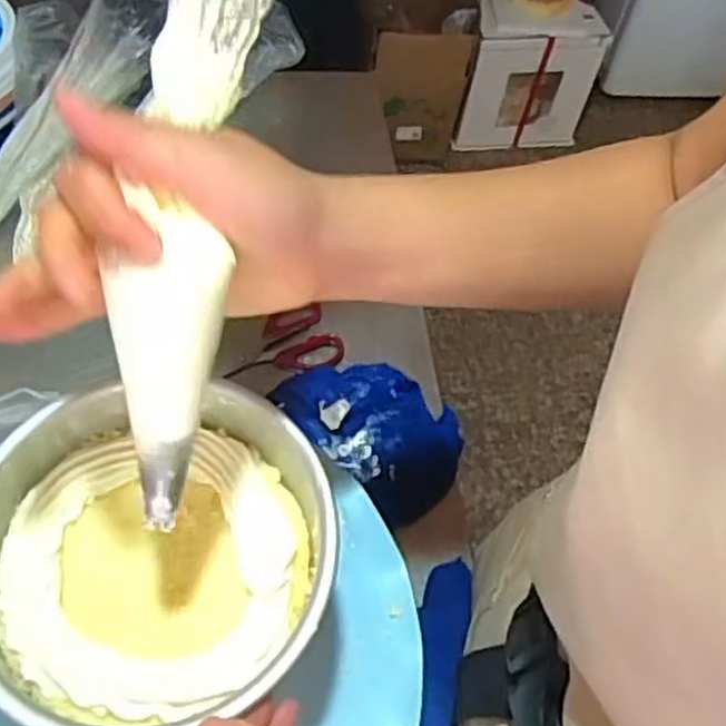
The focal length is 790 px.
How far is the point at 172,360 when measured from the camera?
0.983 ft

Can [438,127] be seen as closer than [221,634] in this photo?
No

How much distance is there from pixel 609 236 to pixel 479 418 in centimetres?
122.0

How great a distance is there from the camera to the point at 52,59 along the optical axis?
0.751 metres

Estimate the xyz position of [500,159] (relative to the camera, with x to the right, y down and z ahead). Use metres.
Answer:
(0.367, -0.545, 2.100)

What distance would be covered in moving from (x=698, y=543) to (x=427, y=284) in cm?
16.8

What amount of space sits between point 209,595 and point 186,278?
0.585ft

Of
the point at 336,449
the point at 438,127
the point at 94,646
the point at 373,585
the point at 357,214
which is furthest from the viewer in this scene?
the point at 438,127

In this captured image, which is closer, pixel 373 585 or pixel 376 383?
pixel 373 585

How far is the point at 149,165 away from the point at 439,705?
16.11 inches

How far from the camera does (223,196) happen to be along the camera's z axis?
0.284 metres

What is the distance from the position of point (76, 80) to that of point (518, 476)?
44.20 inches

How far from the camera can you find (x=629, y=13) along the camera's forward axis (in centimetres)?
197.8

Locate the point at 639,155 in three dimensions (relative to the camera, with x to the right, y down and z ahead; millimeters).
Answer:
(135, -102, 389)

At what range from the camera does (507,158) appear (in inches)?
81.82

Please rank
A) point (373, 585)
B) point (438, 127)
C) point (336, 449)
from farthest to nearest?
point (438, 127), point (336, 449), point (373, 585)

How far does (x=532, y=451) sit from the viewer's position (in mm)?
1589

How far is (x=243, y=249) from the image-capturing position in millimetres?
301

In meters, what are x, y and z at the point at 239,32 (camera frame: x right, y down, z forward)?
(-0.050, -0.134, 0.307)

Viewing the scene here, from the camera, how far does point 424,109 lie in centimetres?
185.4

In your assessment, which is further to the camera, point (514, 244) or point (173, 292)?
point (514, 244)

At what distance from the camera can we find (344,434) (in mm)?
649

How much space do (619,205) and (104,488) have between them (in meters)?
0.289
